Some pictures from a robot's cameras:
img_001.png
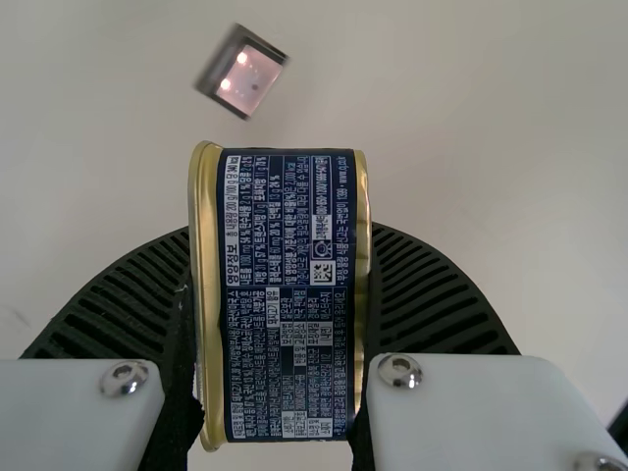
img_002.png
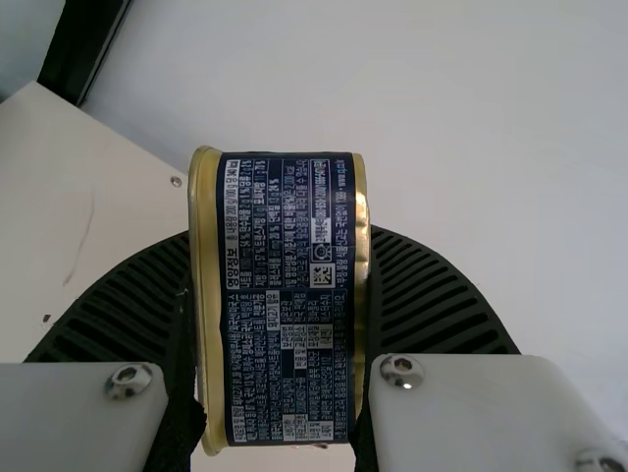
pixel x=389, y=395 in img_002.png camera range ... 6.4 cm.
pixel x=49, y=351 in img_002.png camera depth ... 7.8 cm.
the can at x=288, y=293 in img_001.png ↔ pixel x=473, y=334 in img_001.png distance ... 4.7 cm.
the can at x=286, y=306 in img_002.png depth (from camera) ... 10.5 cm.
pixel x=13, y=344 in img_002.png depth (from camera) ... 26.9 cm.
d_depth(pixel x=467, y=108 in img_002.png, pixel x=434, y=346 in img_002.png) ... 34.1 cm.
